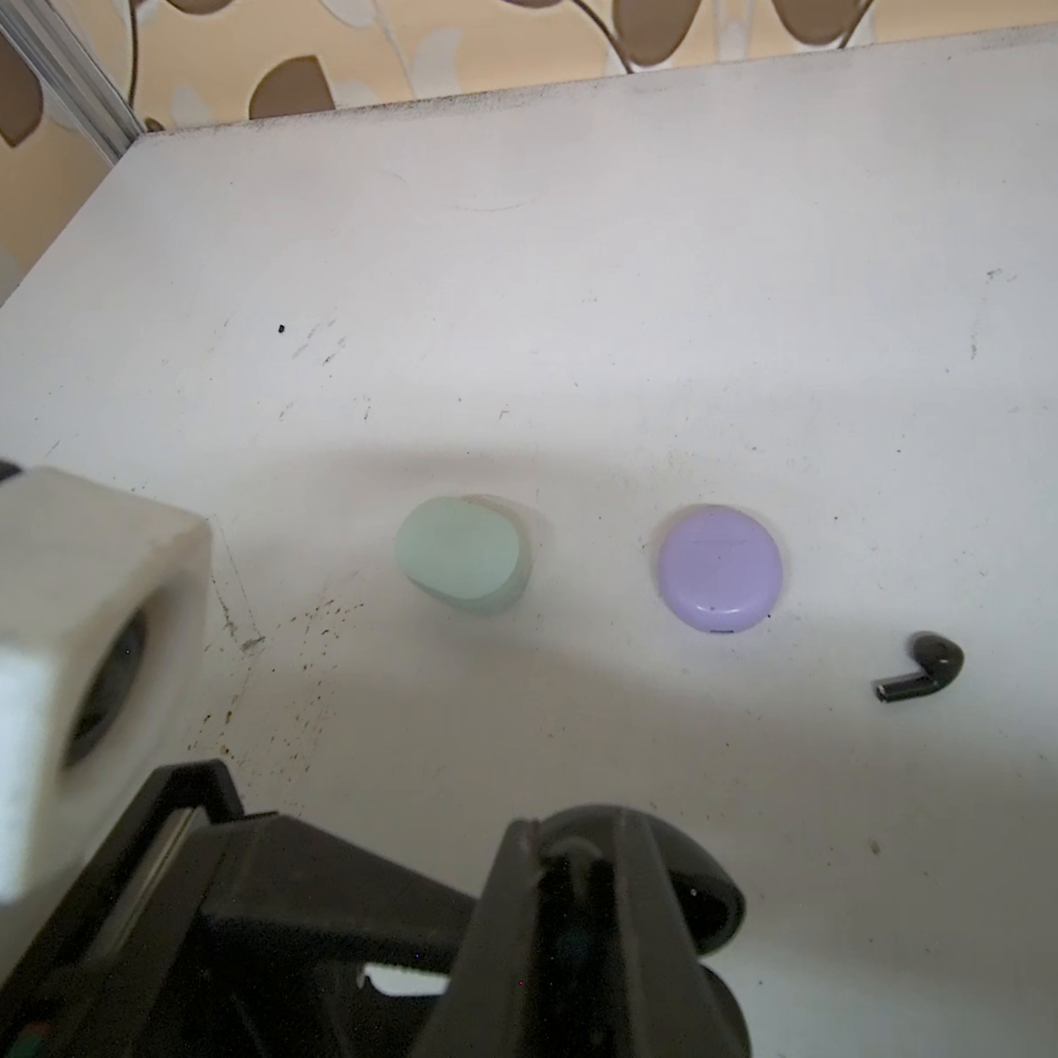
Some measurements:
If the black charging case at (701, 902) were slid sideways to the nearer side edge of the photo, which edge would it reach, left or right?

right

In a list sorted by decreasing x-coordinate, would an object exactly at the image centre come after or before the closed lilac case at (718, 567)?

after

